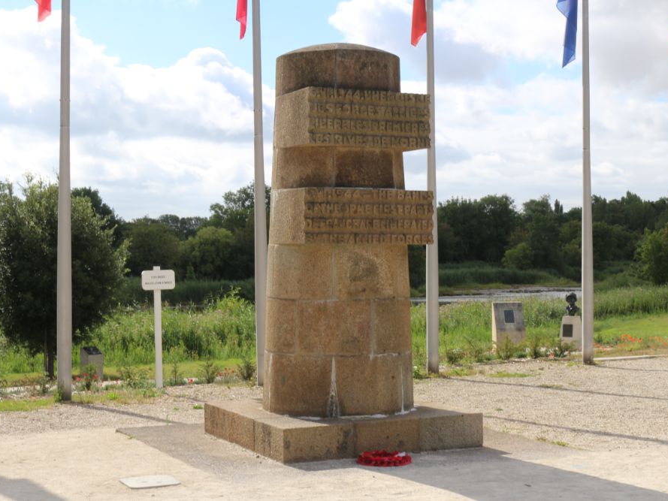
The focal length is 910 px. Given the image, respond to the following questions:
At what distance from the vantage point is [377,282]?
8.95 meters

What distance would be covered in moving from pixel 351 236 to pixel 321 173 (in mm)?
728

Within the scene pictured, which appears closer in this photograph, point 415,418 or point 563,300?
point 415,418

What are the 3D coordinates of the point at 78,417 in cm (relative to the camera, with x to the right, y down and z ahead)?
(-322, 211, 1154)

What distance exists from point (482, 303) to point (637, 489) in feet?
77.2

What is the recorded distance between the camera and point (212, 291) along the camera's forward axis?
48.7 m

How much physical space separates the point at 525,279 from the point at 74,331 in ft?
188

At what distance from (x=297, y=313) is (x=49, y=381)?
8.09 m

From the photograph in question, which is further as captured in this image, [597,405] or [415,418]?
[597,405]

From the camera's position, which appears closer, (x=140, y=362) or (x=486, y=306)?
(x=140, y=362)

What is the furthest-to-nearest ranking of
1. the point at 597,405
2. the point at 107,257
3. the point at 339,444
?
1. the point at 107,257
2. the point at 597,405
3. the point at 339,444

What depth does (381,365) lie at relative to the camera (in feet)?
29.3

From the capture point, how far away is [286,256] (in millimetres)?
9031

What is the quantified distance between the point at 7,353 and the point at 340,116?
1235 centimetres

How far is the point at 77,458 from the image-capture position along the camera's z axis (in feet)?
28.2

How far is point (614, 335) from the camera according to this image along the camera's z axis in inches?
940

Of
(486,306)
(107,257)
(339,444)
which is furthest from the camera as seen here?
(486,306)

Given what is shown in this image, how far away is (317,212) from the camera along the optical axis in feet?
28.7

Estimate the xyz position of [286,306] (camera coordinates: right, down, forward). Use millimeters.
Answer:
(-464, 545, 8976)

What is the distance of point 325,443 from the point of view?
27.3ft

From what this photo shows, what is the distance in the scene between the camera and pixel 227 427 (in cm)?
925

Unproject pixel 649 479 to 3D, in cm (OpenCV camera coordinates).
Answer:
(261, 189, 756)

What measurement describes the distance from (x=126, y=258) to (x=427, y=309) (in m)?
5.99
